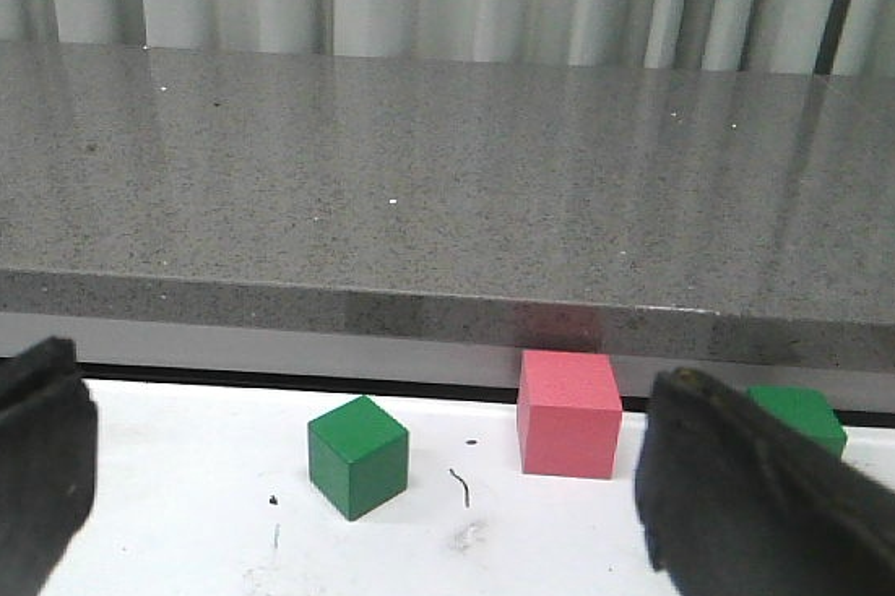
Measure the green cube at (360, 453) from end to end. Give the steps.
True size ~ 7.1 cm
Edge pixels: (314, 481), (403, 428)
Size in the image = sqrt((403 - 314)**2 + (481 - 428)**2) = 104 px
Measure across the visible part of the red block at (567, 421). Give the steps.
True size ~ 8.3 cm
Edge pixels: (564, 474), (573, 352)
Size in the image = sqrt((573 - 564)**2 + (474 - 352)**2) = 122 px
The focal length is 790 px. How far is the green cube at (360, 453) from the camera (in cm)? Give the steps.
Distance from the camera = focal length * true size / size in the image = 790 * 7.1 / 104 = 53.9 cm
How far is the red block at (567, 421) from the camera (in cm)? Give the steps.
Distance from the camera = focal length * true size / size in the image = 790 * 8.3 / 122 = 53.7 cm
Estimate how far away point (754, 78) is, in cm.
107.3
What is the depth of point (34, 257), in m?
0.614
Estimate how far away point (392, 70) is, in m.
1.084
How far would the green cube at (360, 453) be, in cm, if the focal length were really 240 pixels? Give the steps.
Distance from the camera = focal length * true size / size in the image = 240 * 7.1 / 104 = 16.4 cm
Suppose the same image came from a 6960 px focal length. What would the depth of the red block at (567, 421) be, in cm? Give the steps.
Distance from the camera = focal length * true size / size in the image = 6960 * 8.3 / 122 = 473.5 cm
